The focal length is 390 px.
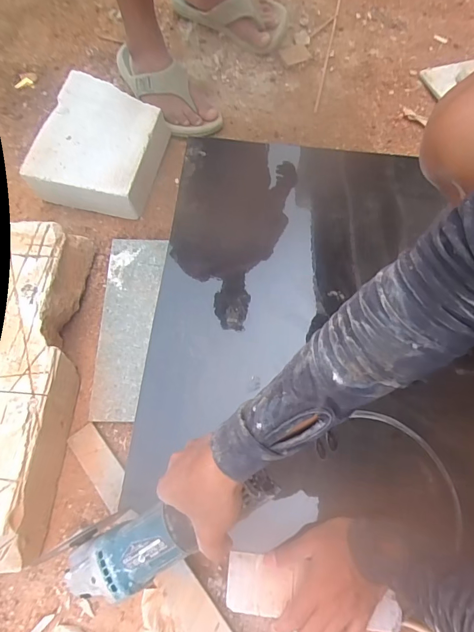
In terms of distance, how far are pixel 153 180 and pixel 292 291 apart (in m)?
0.347

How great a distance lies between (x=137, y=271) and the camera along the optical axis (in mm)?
647

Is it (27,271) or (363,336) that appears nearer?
(363,336)

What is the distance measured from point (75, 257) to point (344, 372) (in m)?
0.491

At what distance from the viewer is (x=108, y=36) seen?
96.0 cm

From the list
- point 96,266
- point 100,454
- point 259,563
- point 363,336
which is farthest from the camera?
point 96,266

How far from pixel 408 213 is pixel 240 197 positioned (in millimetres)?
261

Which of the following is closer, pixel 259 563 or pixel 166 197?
pixel 259 563

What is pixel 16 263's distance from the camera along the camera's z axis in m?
0.564

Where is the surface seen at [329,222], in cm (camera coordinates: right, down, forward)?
(14.1, -14.2, 59.3)

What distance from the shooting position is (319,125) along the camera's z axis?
822 mm

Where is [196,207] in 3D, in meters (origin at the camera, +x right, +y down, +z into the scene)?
(-0.064, -0.171, 0.615)

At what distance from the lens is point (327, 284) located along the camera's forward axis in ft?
1.840

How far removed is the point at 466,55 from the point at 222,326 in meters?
0.914

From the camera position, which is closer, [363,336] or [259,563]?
[363,336]

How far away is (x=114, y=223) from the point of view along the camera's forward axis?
2.312 feet

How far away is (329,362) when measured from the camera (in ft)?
0.916

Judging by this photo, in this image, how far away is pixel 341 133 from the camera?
0.810 meters

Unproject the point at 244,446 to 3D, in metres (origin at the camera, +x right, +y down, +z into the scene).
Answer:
(0.005, 0.098, 0.294)

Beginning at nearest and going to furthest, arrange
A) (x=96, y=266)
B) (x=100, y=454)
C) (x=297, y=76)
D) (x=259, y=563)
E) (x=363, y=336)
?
(x=363, y=336)
(x=259, y=563)
(x=100, y=454)
(x=96, y=266)
(x=297, y=76)

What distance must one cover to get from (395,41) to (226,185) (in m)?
0.668

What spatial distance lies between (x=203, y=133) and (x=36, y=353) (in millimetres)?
533

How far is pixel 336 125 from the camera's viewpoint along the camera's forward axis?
0.817m
